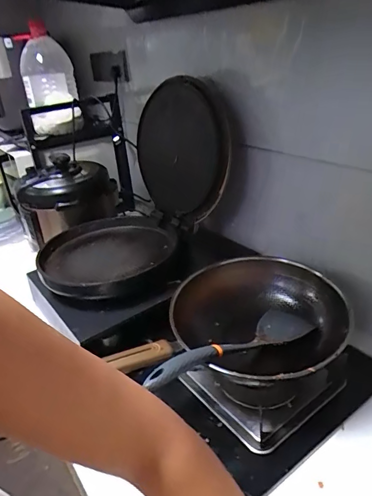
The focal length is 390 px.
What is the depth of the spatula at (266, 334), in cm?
63.7
